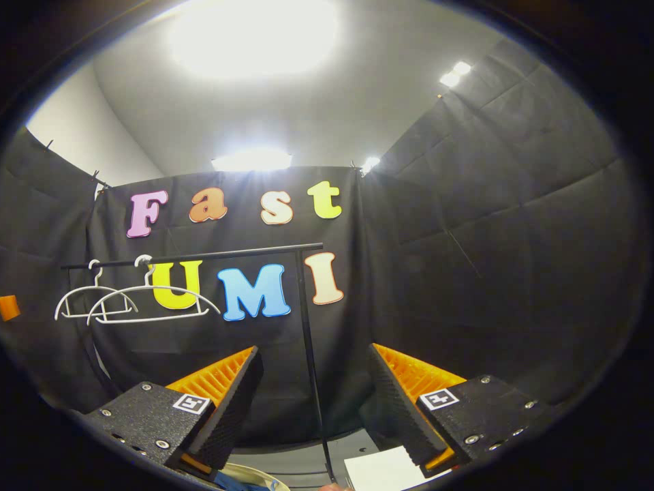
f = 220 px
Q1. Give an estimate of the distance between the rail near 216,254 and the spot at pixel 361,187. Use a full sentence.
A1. distance from the rail near 216,254 to the spot at pixel 361,187 is roughly 1.10 metres

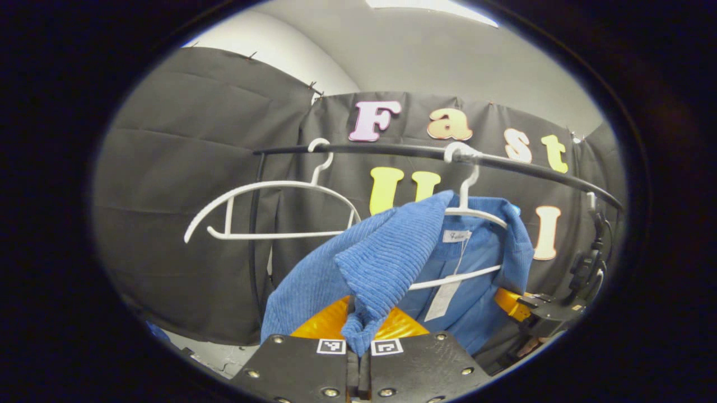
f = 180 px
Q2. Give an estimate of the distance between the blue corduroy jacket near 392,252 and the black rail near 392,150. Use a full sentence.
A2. distance from the blue corduroy jacket near 392,252 to the black rail near 392,150 is roughly 0.19 metres

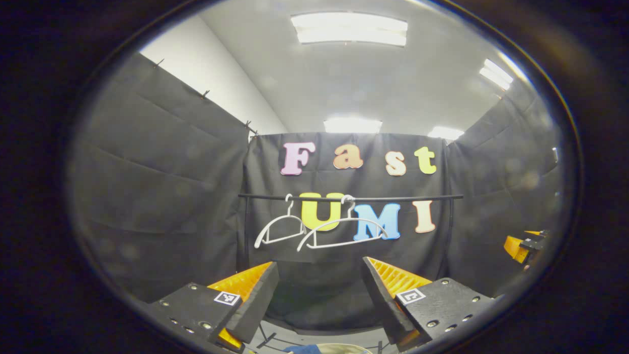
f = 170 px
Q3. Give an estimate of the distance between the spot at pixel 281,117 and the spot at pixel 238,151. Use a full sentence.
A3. distance from the spot at pixel 281,117 to the spot at pixel 238,151 is roughly 2.08 metres

